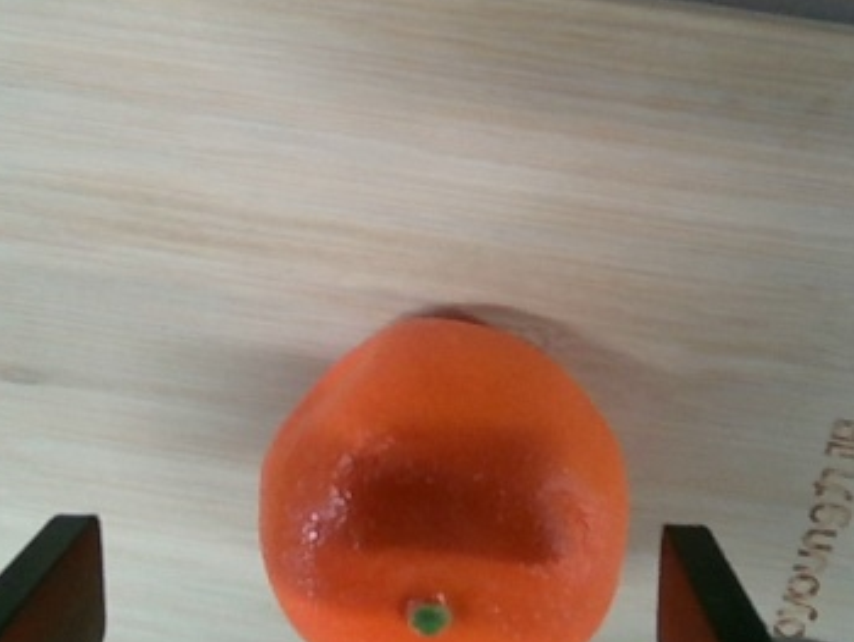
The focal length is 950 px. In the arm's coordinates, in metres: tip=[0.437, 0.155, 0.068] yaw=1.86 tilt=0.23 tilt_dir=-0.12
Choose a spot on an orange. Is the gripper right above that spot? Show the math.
Orange: at (442, 486)
Where the gripper would land: (388, 550)
Offset right in the image ≈ 0.010 m
Offset up in the image ≈ 0.013 m
Image right, in the arm's axes = (cos(yaw), sin(yaw)) = (cos(1.86), sin(1.86)) = (-0.285, 0.958)
Image up, in the arm's axes = (-sin(yaw), cos(yaw)) = (-0.958, -0.285)
Move = offset right × image right + offset up × image up = 0.010 × (-0.285, 0.958) + 0.013 × (-0.958, -0.285) = (-0.015, 0.006) m
Goal = tip + move = (0.437, 0.155) + (-0.015, 0.006) = (0.422, 0.161) m
Length of the move = √((-0.015)² + 0.006²) = 0.016 m
Lined up (within 0.02 m)? 0.016 < 0.02, so yes
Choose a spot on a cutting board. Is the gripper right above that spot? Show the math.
Cutting board: at (167, 164)
Where the gripper would land: (388, 550)
Offset right in the image ≈ -0.055 m
Offset up in the image ≈ 0.059 m
Image right, in the arm's axes = (cos(yaw), sin(yaw)) = (cos(1.86), sin(1.86)) = (-0.285, 0.958)
Image up, in the arm's axes = (-sin(yaw), cos(yaw)) = (-0.958, -0.285)
Move = offset right × image right + offset up × image up = -0.055 × (-0.285, 0.958) + 0.059 × (-0.958, -0.285) = (-0.041, -0.070) m
Goal = tip + move = (0.437, 0.155) + (-0.041, -0.070) = (0.396, 0.085) m
Length of the move = √((-0.041)² + (-0.070)²) = 0.081 m
Lined up (within 0.02 m)? 0.081 ≥ 0.02, so no
